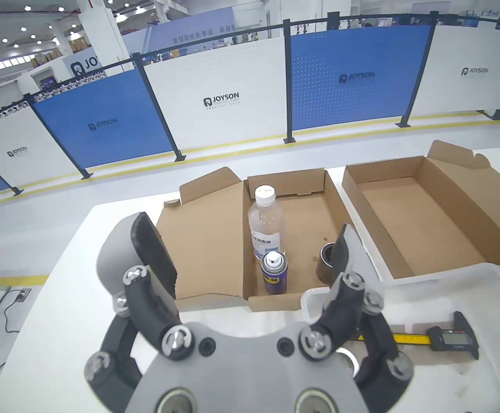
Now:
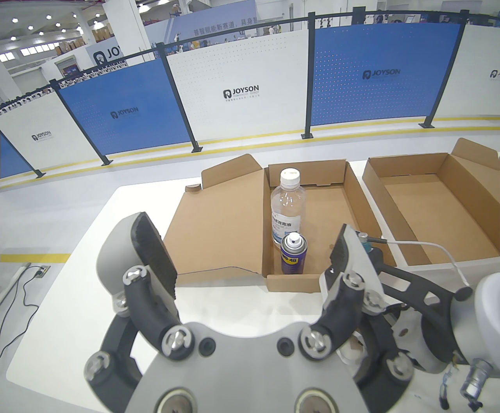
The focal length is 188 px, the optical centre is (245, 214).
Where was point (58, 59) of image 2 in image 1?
[34, 71]
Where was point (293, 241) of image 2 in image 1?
[272, 261]
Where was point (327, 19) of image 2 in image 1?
[303, 25]
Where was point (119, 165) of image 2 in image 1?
[99, 178]
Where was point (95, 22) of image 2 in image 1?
[71, 33]
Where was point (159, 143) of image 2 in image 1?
[141, 153]
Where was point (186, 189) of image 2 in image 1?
[165, 205]
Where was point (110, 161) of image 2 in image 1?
[90, 174]
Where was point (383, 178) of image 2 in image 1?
[361, 185]
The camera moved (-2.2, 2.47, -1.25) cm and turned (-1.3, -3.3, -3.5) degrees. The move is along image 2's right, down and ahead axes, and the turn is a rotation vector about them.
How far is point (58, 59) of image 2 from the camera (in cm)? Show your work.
In image 1: (34, 71)
Lens distortion: too large to triangulate
Estimated depth ≈ 211.7 cm
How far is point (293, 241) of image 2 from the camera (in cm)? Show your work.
In image 1: (272, 261)
Lens distortion: small
With the camera's turn undone = (272, 261) rotated by (1.3, 3.3, 3.5) degrees = (280, 259)
Shift in y = 259 − 241 = 18 px
Pixels from centre = 259 − 214 = 45 px
Depth = (focal length × move down − pixels from centre × move ahead) / shift = (188 × 2.47 − 45 × (-1.25)) / 18 = (464.36 − (-56.25)) / 18 = 520.61 / 18 = 28.9 cm
